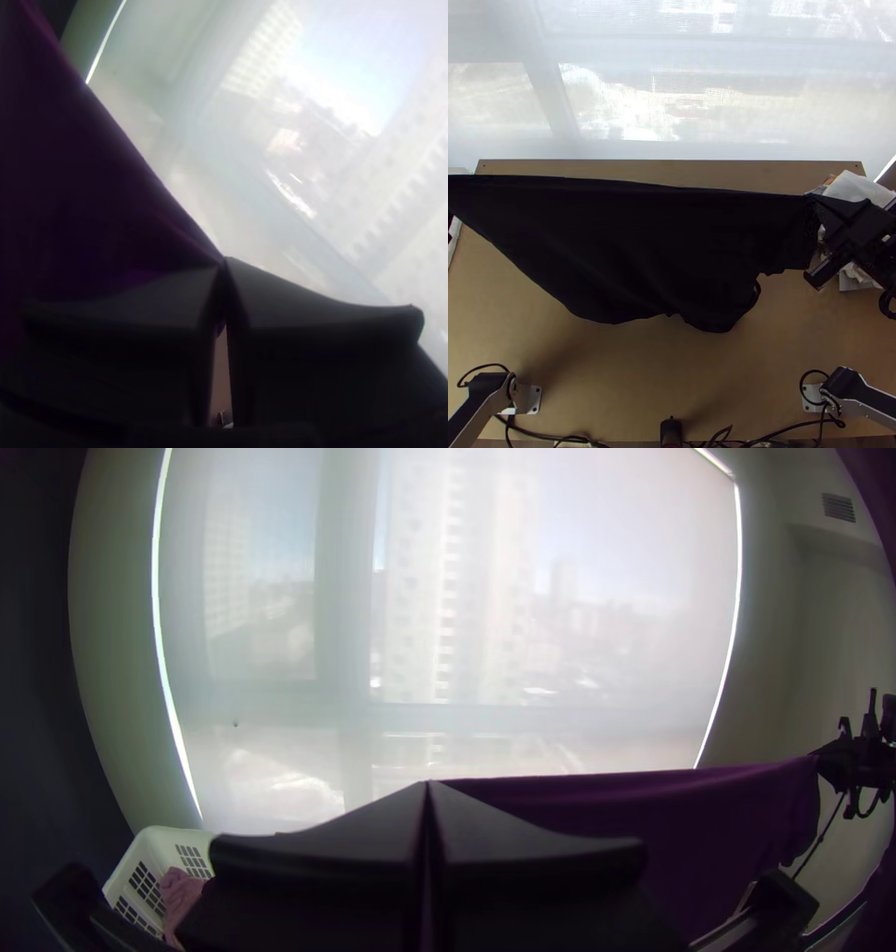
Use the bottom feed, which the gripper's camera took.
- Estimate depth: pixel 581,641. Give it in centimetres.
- 76.0 cm
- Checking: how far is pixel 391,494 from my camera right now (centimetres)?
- 60.3 cm
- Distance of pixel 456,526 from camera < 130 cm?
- Yes
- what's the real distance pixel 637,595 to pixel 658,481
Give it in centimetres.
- 39.0 cm
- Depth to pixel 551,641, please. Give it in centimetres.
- 75.6 cm
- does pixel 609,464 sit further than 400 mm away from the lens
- Yes
